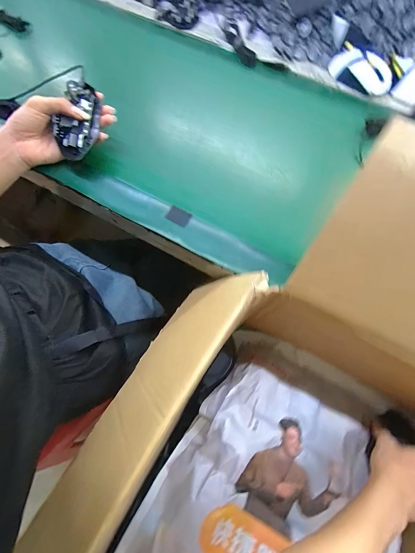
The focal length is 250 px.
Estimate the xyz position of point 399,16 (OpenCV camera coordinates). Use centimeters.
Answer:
(36.2, -48.9, 46.8)

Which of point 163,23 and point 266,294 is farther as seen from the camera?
point 163,23

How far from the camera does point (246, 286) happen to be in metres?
0.279

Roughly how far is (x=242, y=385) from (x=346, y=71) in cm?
62.2

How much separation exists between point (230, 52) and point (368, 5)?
0.280 metres

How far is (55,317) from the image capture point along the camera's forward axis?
0.389m

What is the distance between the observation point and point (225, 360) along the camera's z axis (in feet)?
1.573

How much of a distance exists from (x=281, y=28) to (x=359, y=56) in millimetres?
180

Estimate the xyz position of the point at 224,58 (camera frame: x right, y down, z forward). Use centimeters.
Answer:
(3.4, -45.0, 51.5)

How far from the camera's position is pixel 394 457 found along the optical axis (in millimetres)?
327

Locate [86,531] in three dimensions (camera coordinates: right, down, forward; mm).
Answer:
(-103, 218, 213)

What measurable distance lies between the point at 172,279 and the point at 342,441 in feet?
1.447

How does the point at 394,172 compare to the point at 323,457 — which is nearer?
the point at 394,172

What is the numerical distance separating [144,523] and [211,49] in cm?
86.8

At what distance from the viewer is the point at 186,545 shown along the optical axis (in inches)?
13.54

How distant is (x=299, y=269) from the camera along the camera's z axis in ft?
0.852

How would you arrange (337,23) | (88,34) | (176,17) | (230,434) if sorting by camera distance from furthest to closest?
1. (88,34)
2. (176,17)
3. (337,23)
4. (230,434)

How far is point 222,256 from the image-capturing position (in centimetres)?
33.6

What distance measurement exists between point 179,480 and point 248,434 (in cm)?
13.5

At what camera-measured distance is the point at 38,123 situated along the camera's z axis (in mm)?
349

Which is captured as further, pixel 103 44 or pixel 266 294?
pixel 103 44

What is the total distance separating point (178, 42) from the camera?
20.39 inches

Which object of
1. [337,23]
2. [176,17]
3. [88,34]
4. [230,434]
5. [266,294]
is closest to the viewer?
[266,294]
